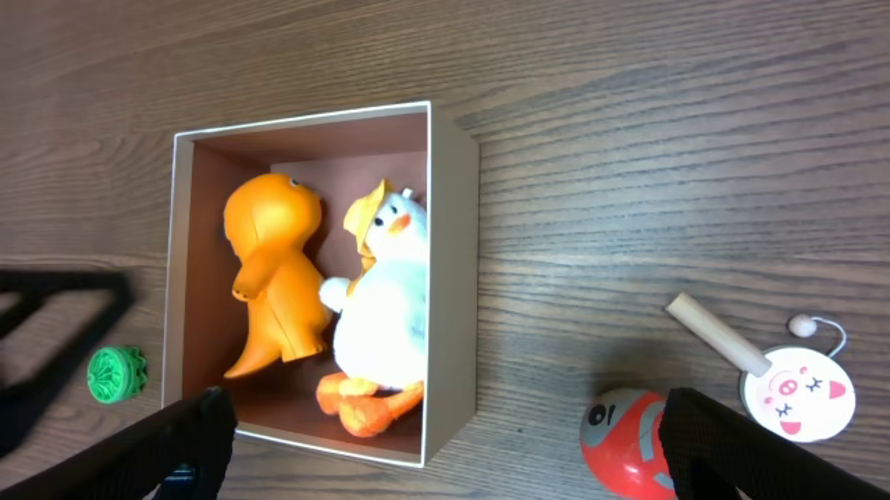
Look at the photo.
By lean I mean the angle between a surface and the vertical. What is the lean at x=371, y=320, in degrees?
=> 77 deg.
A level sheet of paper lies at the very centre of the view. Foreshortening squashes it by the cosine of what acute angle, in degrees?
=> 21 deg.
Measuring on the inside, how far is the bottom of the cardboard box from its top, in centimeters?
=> 8.9 cm.
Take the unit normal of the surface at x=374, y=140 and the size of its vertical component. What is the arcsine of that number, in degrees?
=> 1 deg.
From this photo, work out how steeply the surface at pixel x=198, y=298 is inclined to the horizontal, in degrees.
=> 87 deg.
